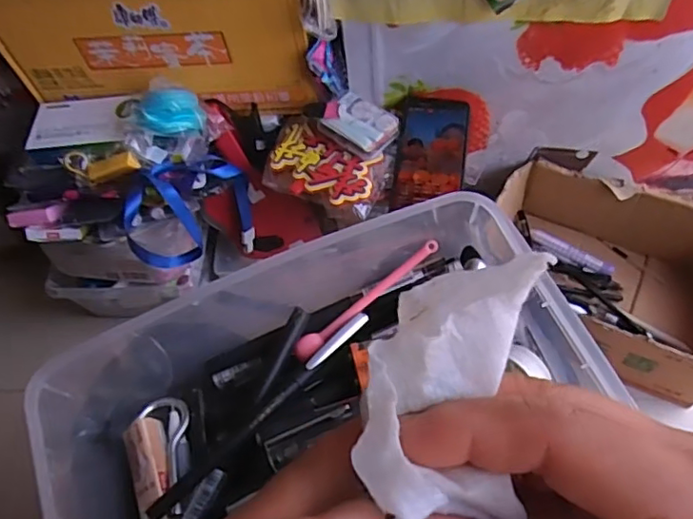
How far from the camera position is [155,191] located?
65.8 centimetres

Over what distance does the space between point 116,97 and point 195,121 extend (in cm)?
11.8

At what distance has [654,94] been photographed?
0.668 meters

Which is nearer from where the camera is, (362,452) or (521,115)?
(362,452)

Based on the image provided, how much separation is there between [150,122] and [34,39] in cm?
15.2

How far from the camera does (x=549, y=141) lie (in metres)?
0.752

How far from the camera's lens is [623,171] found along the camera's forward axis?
30.14 inches

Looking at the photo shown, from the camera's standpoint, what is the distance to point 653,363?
67.9 cm

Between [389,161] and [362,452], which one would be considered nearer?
[362,452]

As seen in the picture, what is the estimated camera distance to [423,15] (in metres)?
0.594

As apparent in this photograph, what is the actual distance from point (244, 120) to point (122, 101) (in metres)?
0.140

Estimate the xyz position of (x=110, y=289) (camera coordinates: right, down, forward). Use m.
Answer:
(-0.307, 0.039, 0.789)

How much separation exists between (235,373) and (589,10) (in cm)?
49.1

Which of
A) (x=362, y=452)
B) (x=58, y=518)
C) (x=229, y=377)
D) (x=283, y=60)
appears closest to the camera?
(x=362, y=452)

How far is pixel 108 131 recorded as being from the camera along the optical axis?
0.673 meters

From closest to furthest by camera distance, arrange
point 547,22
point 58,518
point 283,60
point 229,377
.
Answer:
point 58,518 < point 229,377 < point 547,22 < point 283,60

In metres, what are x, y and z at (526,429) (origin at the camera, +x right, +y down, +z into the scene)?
(0.042, 0.040, 0.136)

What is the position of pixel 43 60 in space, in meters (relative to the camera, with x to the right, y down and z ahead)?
(-0.337, -0.222, 0.676)

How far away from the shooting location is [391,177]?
656 mm

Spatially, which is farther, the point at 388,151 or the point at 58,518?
the point at 388,151

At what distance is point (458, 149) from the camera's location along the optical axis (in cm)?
65.5

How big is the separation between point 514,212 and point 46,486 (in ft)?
2.374

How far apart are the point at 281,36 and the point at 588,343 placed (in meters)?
0.502
